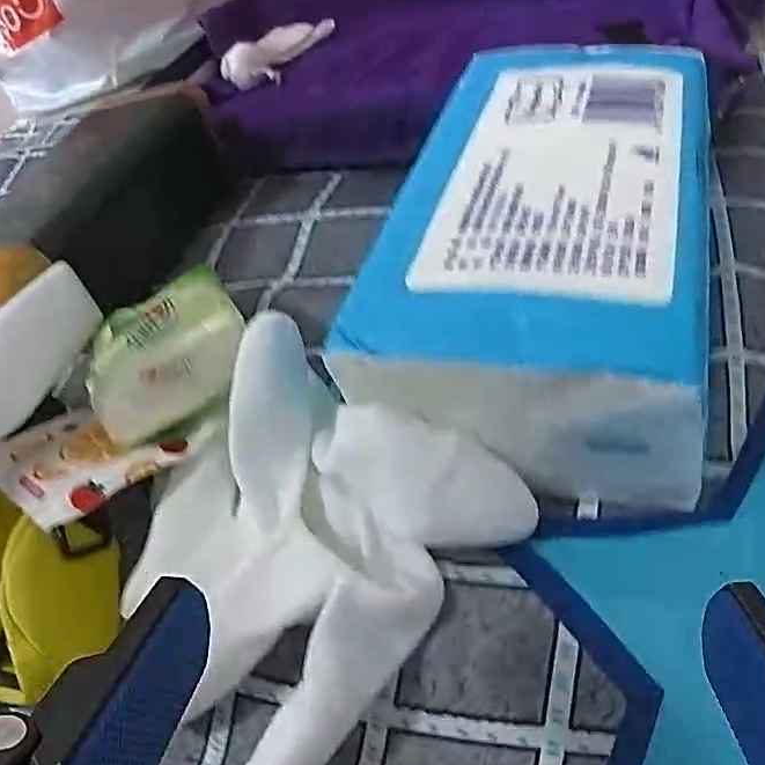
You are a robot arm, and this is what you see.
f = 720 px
The true width of the blue tissue pack is 3.4 inches.
